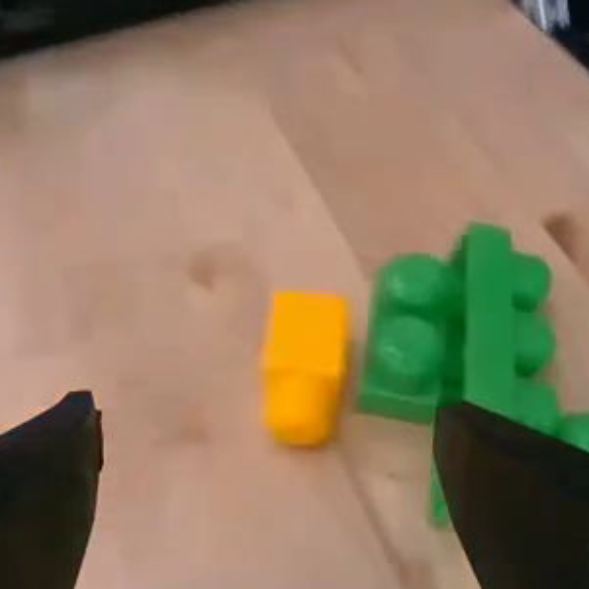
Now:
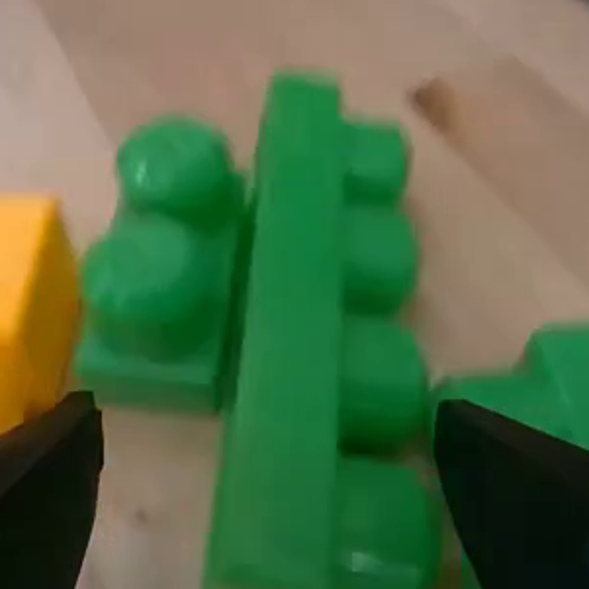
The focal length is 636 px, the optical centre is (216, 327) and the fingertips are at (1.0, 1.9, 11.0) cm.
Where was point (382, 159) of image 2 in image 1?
[535, 283]
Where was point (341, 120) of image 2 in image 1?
[511, 259]
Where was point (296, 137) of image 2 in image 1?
[485, 268]
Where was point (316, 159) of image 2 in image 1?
[497, 282]
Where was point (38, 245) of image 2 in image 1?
[342, 324]
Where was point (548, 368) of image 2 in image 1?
out of view
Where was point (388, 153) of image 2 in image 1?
[538, 279]
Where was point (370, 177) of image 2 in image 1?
[529, 294]
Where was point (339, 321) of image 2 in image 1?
[513, 379]
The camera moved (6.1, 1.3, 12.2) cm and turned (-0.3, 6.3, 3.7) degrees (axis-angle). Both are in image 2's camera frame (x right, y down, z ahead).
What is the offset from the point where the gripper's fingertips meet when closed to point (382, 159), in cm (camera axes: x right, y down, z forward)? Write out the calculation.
Match in image 1: (535, 283)
Lens distortion: small
With the camera's turn undone = (535, 283) rotated by (0.3, -6.3, -3.7) degrees = (449, 264)
Parallax in y = 264 - 159 = 105 px
Pixels from centre = 264 - 327 = -63 px
Depth = (focal length * move down - pixels from centre * move ahead) / parallax = (636 * 1.3 - (-63) * 12.2) / 105 = (826.8 - (-768.6)) / 105 = 1595.4 / 105 = 15.2 cm
Right of the camera = (x - centre x) * depth / focal length = (382 - 216) * 15.2 / 636 = 4.0 cm
Down from the camera = (y - centre y) * depth / focal length = (159 - 327) * 15.2 / 636 = -4.0 cm
Offset = (right, down, depth) - fingertips = (4.0, -4.0, 15.2) - (1.0, 1.9, 11.0) = (3.0, -5.9, 4.2) cm
Between the fingers? no
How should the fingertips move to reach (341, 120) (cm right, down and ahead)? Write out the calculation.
Match in image 1: (511, 259)
Lens distortion: small
With the camera's turn undone = (511, 259) rotated by (0.3, -6.3, -3.7) degrees = (425, 243)
Parallax in y = 243 - 120 = 123 px
Pixels from centre = 243 - 327 = -84 px
Depth = (focal length * move down - pixels from centre * move ahead) / parallax = (636 * 1.3 - (-84) * 12.2) / 123 = (826.8 - (-1024.8)) / 123 = 1851.6 / 123 = 15.1 cm
Right of the camera = (x - centre x) * depth / focal length = (341 - 216) * 15.1 / 636 = 3.0 cm
Down from the camera = (y - centre y) * depth / focal length = (120 - 327) * 15.1 / 636 = -4.9 cm
Offset = (right, down, depth) - fingertips = (3.0, -4.9, 15.1) - (1.0, 1.9, 11.0) = (2.0, -6.8, 4.1) cm
Between the fingers? no
